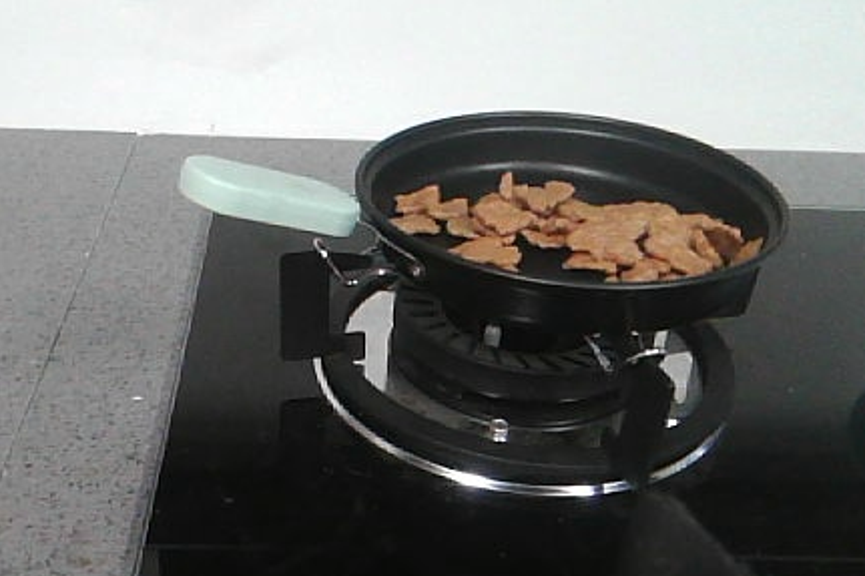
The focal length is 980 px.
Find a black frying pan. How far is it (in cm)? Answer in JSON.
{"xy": [619, 161], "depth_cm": 45.0}
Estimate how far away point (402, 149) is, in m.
0.437
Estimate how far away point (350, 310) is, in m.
0.441
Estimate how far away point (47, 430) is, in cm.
40.0
